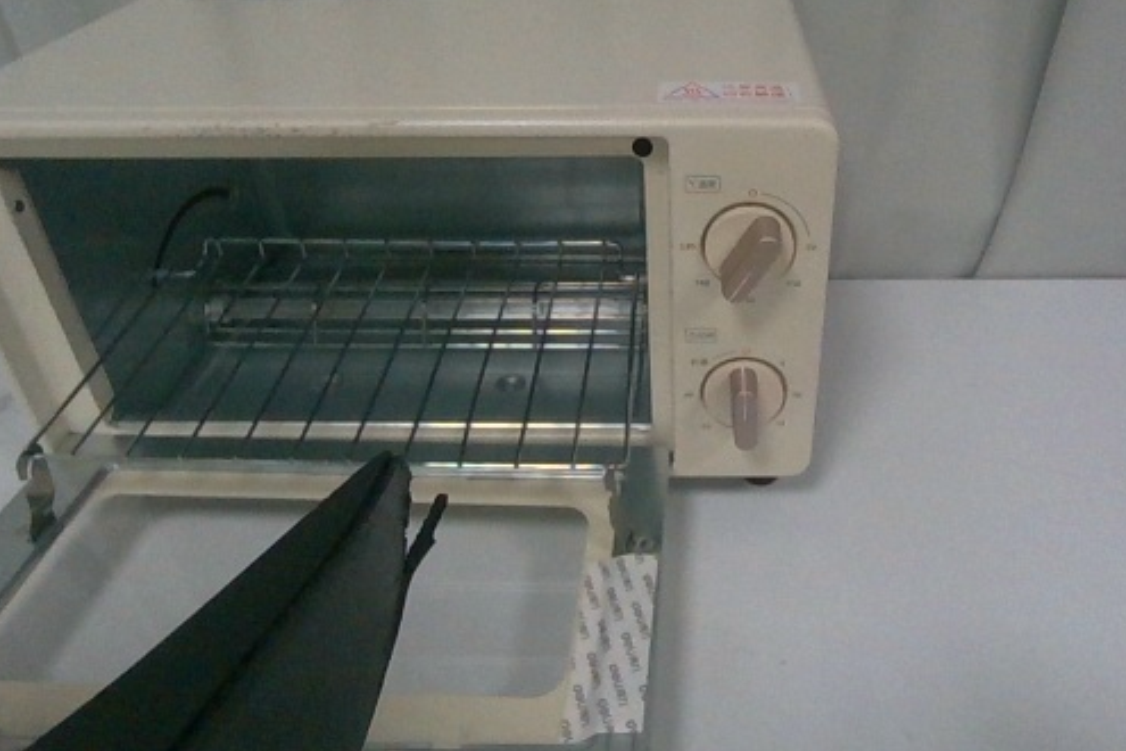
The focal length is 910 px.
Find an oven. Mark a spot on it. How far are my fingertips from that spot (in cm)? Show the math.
Where the fingertips would meet: pixel (739, 458), depth: about 10.0 cm
Oven: pixel (492, 233), depth: about 54.5 cm
Ahead = object depth - fingertip depth = 54.5 - 10.0 = 44.5 cm
Right of the fingertips: about -11.3 cm
Down from the fingertips: about -3.5 cm
Distance = sqrt(ahead^2 + right^2 + down^2) = sqrt(44.5^2 + (-11.3)^2 + (-3.5)^2) = 46.0 cm
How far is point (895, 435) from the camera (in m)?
0.482
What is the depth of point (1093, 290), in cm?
60.0
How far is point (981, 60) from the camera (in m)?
0.527
